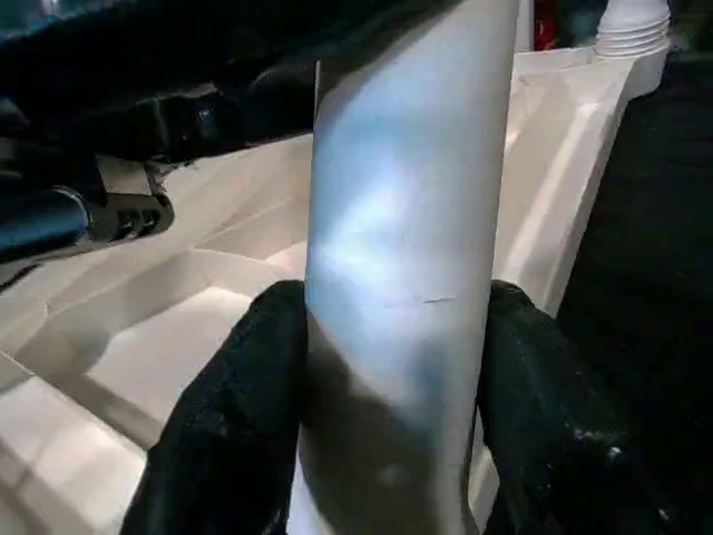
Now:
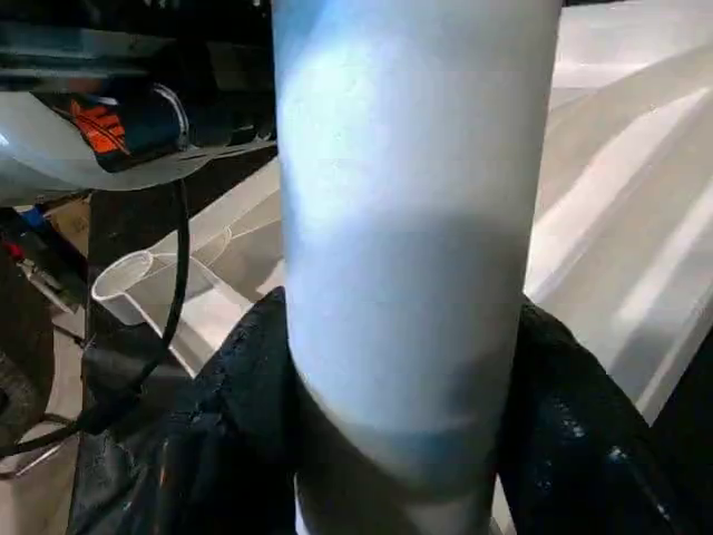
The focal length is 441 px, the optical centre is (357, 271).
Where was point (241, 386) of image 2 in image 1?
on the gripper
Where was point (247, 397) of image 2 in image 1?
on the gripper
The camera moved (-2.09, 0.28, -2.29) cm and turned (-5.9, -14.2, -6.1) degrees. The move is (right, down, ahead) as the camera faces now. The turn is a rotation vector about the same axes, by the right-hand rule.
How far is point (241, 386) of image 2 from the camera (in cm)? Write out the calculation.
In image 1: it moves with the camera, so can't triangulate
Estimated depth ≈ 7.0 cm
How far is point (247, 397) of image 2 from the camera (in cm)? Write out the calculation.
In image 1: it moves with the camera, so can't triangulate
Estimated depth ≈ 6.8 cm
